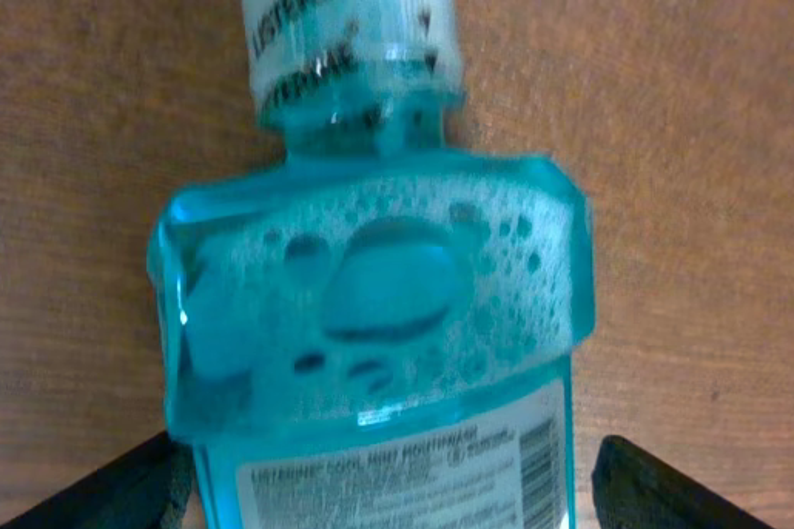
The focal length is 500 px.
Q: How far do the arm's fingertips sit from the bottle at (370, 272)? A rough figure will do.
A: 5 centimetres in a straight line.
